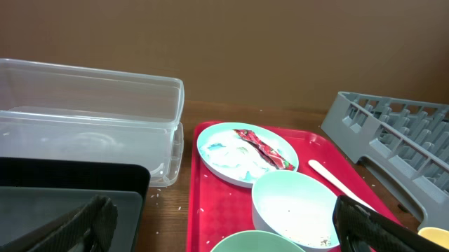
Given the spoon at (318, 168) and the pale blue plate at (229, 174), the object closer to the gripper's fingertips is the pale blue plate.
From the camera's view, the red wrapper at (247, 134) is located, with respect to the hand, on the right.
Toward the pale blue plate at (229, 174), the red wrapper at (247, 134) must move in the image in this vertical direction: down.
